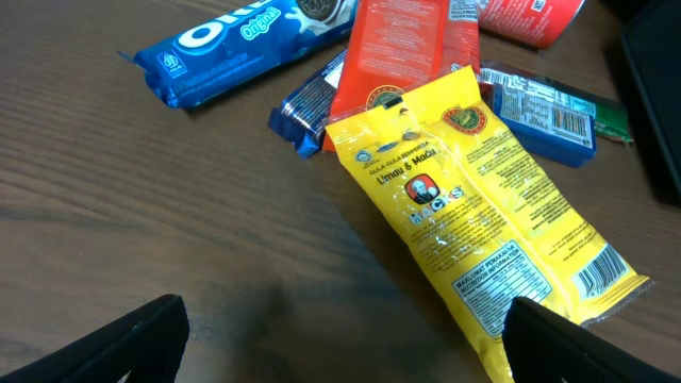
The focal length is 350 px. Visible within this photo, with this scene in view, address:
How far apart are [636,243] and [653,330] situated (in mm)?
56

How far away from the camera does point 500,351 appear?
164mm

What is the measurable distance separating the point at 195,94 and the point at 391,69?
12.0 cm

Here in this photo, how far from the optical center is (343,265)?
0.19 meters

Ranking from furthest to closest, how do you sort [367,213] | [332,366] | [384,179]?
[367,213] > [384,179] > [332,366]

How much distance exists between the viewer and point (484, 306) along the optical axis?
0.17 m

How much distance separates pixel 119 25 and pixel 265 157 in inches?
6.39

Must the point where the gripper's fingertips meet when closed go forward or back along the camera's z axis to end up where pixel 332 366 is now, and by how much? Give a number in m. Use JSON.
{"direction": "forward", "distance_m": 0.071}

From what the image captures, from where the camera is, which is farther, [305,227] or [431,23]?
[431,23]

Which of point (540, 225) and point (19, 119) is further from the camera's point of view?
point (19, 119)

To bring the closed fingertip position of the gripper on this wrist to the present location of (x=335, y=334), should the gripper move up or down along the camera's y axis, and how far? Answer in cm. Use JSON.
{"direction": "down", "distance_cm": 3.8}

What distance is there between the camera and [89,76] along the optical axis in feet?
0.75

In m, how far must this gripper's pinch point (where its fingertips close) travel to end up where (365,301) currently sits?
0.09

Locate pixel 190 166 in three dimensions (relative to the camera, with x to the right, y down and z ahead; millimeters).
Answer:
(-91, -15, 207)

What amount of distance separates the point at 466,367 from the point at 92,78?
11.38 inches

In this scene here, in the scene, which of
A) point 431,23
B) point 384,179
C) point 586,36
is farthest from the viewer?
point 586,36

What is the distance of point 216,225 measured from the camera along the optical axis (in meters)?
0.19

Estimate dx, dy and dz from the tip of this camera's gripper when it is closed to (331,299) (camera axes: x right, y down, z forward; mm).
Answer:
(-5, 23, 86)

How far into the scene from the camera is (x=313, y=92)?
0.22 metres

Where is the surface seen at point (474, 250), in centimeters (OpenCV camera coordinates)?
(6.6, 3.0, 17.5)

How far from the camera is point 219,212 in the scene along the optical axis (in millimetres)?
196

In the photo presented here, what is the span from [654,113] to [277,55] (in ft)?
0.83

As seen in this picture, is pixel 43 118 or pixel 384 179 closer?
pixel 384 179

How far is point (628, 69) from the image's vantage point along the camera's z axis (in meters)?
0.32

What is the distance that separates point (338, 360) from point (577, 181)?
0.677 feet

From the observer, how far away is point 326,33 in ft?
0.82

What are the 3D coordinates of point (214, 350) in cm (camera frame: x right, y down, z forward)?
(-6.1, 7.5, 16.2)
